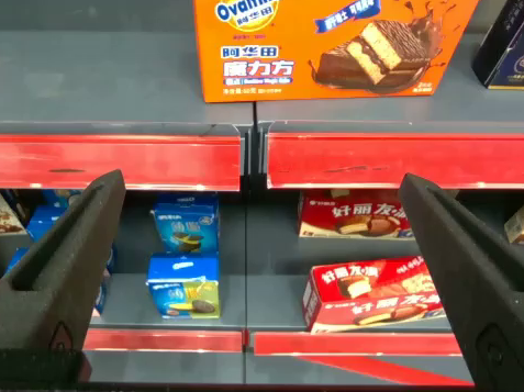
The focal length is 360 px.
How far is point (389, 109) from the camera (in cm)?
26.7
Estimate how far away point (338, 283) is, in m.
0.50
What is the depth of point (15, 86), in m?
0.28
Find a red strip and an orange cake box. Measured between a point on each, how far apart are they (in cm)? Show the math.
Red strip: pixel (65, 161), depth ≈ 25.9 cm
Orange cake box: pixel (329, 46), depth ≈ 24.0 cm
Difference in the image plane ≈ 19.9 cm
Depth difference = 25.9 − 24.0 = 1.9 cm
Total distance = √(difference in the image plane² + depth difference²) = √(19.9² + 1.9²) = 20.0 cm
